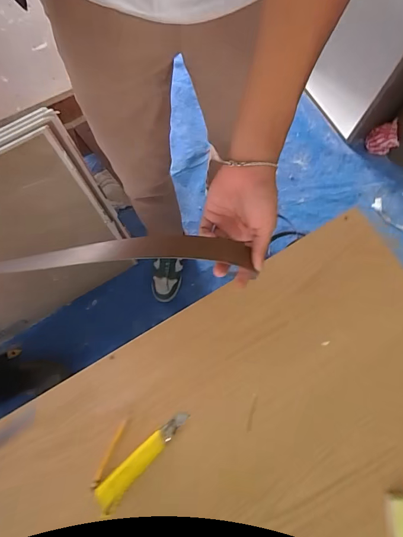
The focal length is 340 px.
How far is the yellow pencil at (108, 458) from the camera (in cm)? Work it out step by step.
Edges: (125, 419), (92, 490)
True span across the view ≈ 12.1 cm
Apparent span = √((125 − 92)² + (490 − 419)²) = 78 px
Depth = focal length × true span ÷ apparent span = 340 × 12.1 ÷ 78 = 52.7 cm
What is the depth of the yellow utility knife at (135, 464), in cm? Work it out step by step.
Edges: (185, 413), (101, 512)
True span across the view ≈ 19.5 cm
Apparent span = √((185 − 101)² + (512 − 413)²) = 130 px
Depth = focal length × true span ÷ apparent span = 340 × 19.5 ÷ 130 = 51.0 cm
